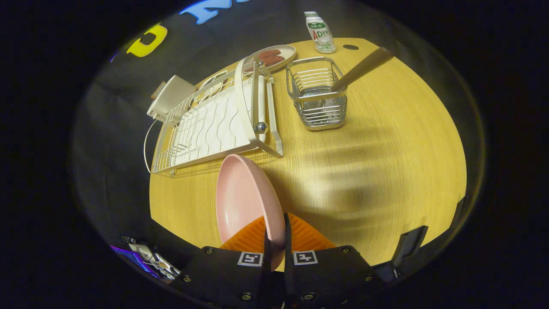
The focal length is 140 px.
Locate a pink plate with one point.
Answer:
(242, 200)

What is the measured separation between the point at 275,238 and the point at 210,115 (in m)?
0.40

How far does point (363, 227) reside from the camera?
0.15 metres

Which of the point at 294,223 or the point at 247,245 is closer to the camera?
the point at 247,245

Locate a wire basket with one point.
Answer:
[317,94]

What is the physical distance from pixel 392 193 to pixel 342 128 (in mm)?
145

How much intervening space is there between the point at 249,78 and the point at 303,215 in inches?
16.19

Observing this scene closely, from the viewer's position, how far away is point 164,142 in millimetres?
482

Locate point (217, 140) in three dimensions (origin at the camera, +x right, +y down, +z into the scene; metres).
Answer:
(-0.146, -0.054, 0.308)

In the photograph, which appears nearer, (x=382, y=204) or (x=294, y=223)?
(x=294, y=223)

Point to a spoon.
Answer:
(364, 66)

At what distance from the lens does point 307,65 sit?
0.961 feet

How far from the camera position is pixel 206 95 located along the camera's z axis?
1.336 feet

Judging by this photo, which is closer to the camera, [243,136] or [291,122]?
[291,122]

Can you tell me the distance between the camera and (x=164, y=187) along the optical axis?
37.5cm

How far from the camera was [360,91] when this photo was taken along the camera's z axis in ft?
0.70

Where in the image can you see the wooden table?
(386,172)

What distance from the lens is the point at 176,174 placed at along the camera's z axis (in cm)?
35.6

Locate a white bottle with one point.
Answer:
[320,31]

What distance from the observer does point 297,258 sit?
0.205 ft

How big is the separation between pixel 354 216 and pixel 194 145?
41.2cm

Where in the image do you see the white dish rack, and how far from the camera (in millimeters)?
(210,125), 341 millimeters

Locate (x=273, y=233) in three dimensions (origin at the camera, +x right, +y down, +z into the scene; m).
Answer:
(-0.004, 0.065, 0.095)
